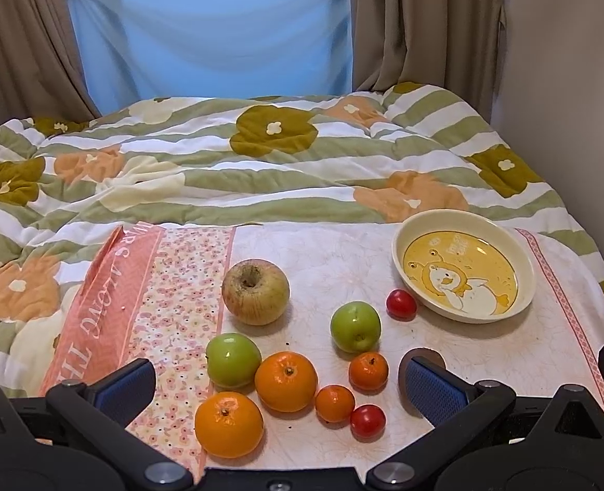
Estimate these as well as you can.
> Point to the green-striped flowered duvet.
x=204, y=162
> Find out if the empty cream-and-yellow plate near x=406, y=245 is farther than 50 inches from the camera
(Y/N)
N
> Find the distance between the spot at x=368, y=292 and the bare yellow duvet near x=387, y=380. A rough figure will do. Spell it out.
not visible
> Give the pixel coordinates of a pale mat.
x=469, y=365
